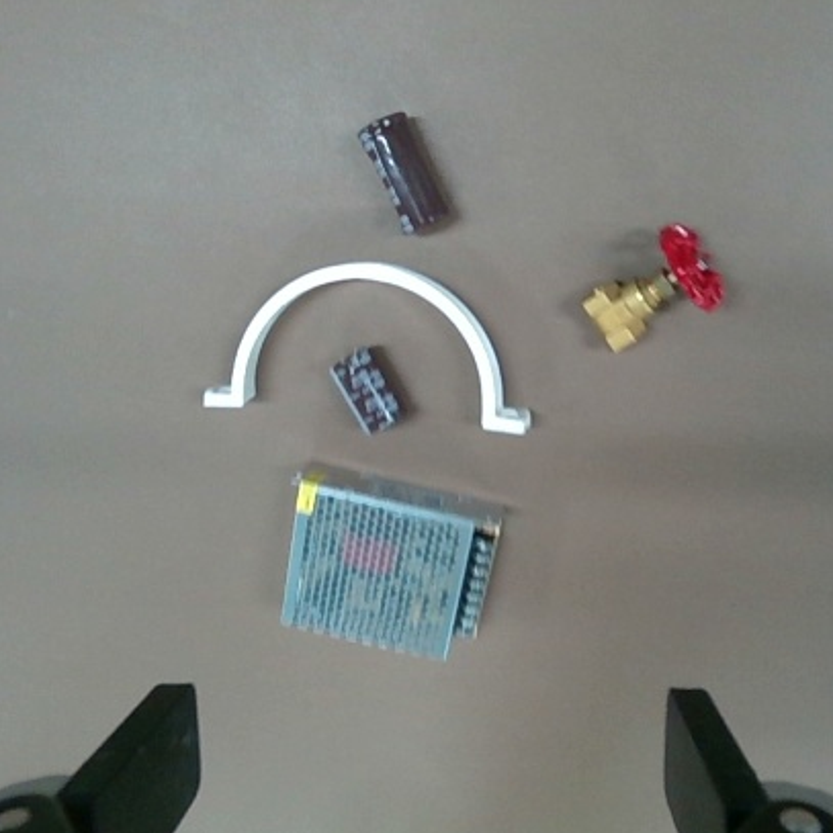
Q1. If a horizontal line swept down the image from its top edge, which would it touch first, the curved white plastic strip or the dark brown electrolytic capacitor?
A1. the dark brown electrolytic capacitor

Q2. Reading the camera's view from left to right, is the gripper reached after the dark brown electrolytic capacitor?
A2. yes

